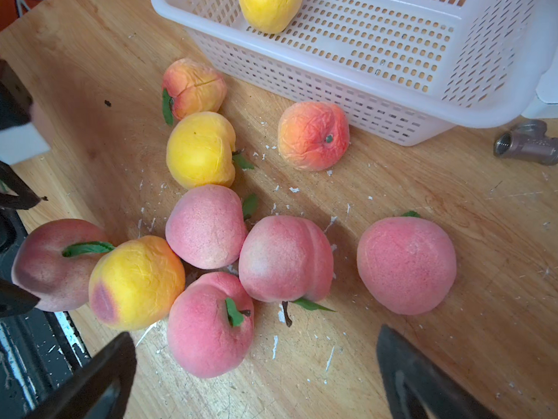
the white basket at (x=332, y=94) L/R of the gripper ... right
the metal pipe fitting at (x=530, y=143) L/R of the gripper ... right
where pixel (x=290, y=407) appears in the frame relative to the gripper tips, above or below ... below
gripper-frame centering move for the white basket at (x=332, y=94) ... right: 7.3 cm, then up: 6.5 cm
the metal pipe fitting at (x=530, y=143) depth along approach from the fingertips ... 18.3 cm
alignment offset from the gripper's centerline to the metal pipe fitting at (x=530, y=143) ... right: 26.7 cm, then up: 2.5 cm
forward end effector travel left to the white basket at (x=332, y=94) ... 20.5 cm
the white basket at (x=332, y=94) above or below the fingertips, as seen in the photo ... above
